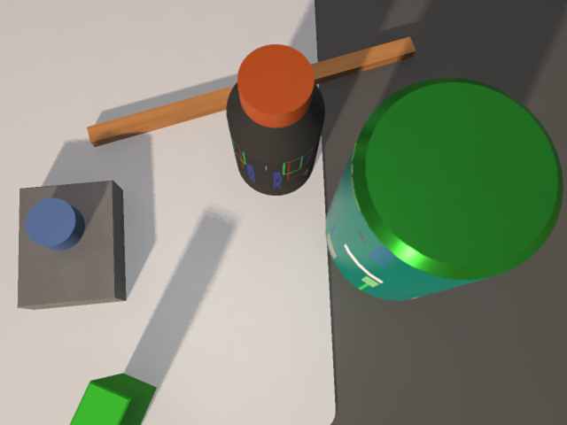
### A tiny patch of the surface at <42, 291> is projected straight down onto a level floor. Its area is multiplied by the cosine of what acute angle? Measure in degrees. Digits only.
0

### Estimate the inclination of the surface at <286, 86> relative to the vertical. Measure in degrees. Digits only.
90

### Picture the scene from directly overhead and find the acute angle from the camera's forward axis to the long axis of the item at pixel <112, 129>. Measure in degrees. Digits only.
69

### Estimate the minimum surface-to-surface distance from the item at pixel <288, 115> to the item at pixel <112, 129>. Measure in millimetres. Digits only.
14

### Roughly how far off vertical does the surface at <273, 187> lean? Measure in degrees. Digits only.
0

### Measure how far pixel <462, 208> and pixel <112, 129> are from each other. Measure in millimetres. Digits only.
197

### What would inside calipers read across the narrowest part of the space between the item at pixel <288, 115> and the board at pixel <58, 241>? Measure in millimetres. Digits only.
64

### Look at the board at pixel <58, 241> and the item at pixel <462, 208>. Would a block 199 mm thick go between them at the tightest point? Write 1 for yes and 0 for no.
0

